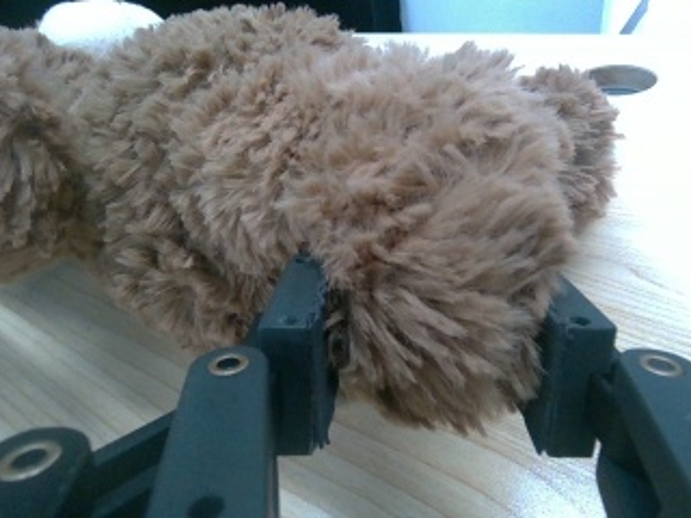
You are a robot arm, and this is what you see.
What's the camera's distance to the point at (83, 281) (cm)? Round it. 27 cm
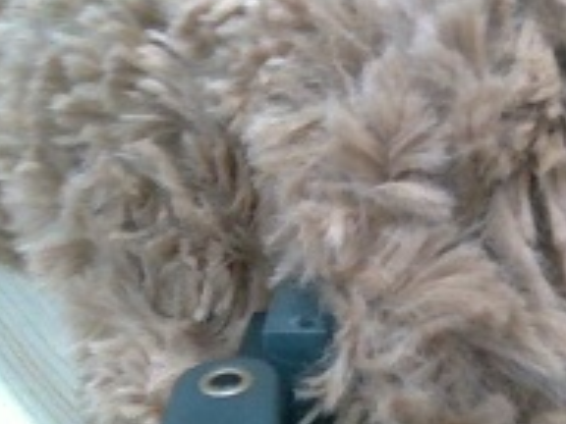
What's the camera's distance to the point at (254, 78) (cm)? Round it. 9 cm
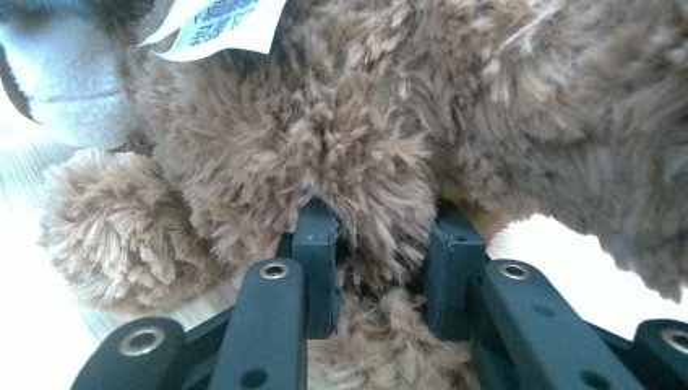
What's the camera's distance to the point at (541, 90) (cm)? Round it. 6 cm
